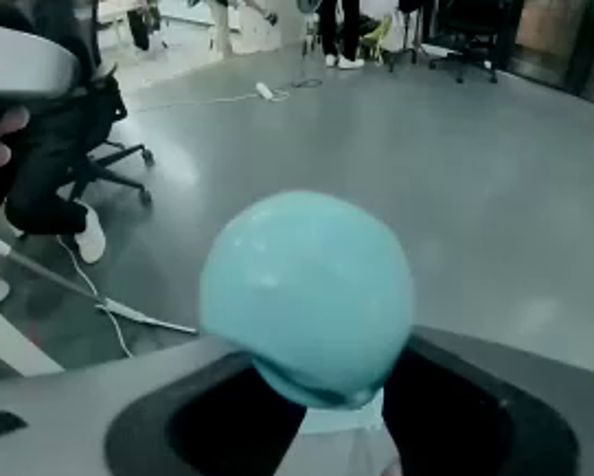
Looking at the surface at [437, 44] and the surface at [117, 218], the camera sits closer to the surface at [117, 218].
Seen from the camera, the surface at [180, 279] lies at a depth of 4.1ft.
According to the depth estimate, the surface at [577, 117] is 6.3ft from the camera.
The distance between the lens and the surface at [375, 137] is 6.1ft.
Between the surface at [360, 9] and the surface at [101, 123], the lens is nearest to the surface at [101, 123].
